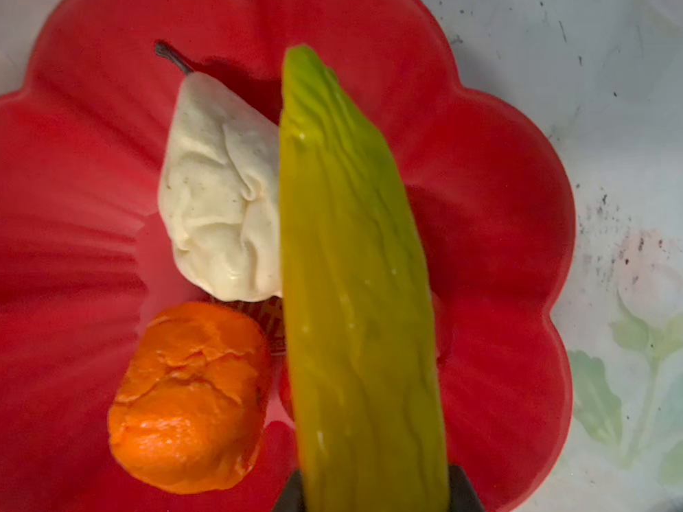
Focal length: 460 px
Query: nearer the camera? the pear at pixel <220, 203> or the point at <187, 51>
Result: pear at pixel <220, 203>
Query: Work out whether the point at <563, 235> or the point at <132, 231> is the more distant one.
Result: point at <132, 231>
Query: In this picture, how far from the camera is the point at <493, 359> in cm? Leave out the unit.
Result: 19
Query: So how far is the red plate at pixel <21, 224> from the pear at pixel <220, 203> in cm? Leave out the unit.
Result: 10
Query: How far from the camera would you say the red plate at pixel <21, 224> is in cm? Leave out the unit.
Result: 20
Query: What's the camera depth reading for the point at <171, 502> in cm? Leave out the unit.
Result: 21
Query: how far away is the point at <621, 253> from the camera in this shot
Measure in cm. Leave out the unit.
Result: 22
